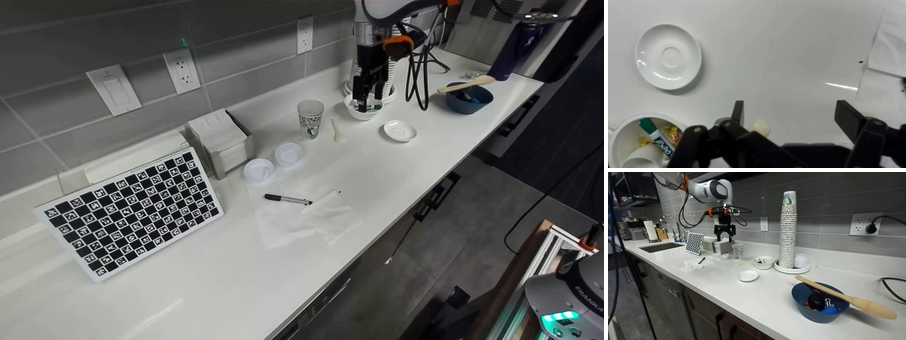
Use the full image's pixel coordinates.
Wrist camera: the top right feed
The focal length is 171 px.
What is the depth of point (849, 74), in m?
0.344
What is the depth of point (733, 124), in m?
0.114
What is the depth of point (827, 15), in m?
0.333
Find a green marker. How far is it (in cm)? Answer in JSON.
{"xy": [659, 138], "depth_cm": 31.5}
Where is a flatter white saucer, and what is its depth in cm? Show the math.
Pixel: (669, 57)
Edges: (645, 32), (690, 81)
Span in the image = sqrt((690 - 645)**2 + (81 - 32)**2) = 67 px
True span ~ 12.4 cm
Distance = focal length * true span / span in the image = 171 * 12.4 / 67 = 31.6 cm
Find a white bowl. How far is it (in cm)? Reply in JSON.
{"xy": [625, 138], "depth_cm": 30.6}
